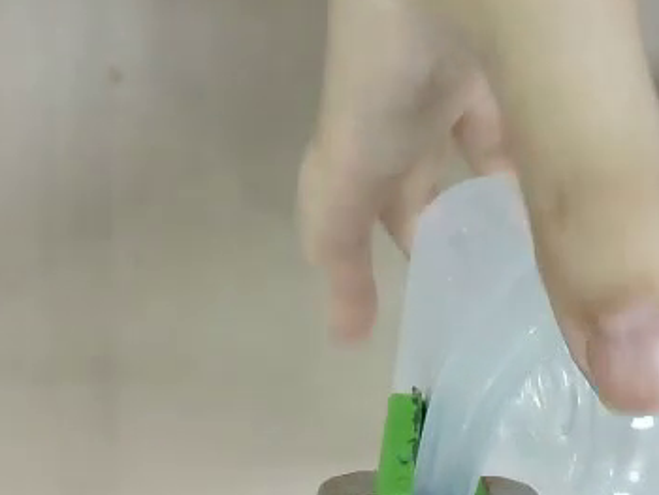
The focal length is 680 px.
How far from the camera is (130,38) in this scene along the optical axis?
1.012 feet

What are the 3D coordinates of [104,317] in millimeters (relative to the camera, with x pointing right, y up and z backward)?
(-119, -36, -345)

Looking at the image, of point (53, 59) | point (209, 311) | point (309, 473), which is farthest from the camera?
point (309, 473)

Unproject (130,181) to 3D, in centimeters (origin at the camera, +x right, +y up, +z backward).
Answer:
(-9.8, 3.3, -32.8)

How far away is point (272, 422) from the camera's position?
0.38m

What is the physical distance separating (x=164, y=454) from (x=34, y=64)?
22.2cm

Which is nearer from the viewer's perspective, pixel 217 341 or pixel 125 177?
pixel 125 177

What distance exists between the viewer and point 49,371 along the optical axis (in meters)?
0.35

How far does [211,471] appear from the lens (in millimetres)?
379

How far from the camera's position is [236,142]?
0.33 meters

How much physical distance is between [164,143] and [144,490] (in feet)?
0.66

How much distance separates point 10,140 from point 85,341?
0.11 m

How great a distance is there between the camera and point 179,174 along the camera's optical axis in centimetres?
33.0

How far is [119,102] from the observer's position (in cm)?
31.6

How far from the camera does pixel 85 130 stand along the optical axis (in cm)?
31.8

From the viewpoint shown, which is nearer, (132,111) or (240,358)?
(132,111)

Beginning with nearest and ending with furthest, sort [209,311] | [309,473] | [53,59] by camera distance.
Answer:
[53,59] < [209,311] < [309,473]

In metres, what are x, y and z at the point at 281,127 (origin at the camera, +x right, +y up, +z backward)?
(-0.024, 0.059, -0.330)

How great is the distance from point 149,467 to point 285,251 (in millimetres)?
152

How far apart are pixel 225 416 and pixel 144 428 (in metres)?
0.05

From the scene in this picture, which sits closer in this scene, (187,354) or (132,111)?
(132,111)

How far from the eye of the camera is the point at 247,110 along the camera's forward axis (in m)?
0.33

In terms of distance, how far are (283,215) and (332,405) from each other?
0.11 m
